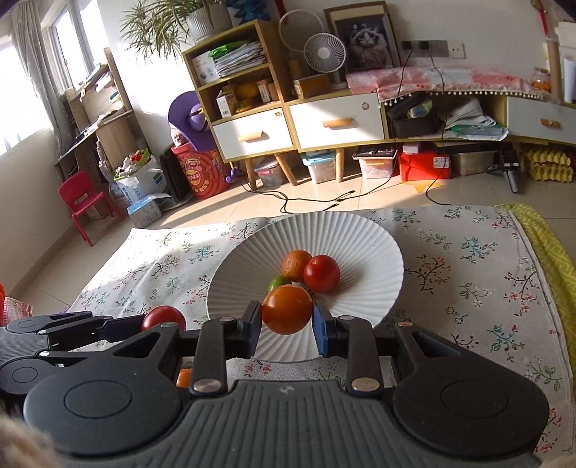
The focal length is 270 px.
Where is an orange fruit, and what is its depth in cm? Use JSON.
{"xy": [295, 262], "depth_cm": 29.6}
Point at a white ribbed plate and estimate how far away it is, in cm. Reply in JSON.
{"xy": [367, 254], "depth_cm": 28.5}
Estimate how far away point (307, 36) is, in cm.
93.7
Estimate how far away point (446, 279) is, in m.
0.249
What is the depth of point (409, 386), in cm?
5.2
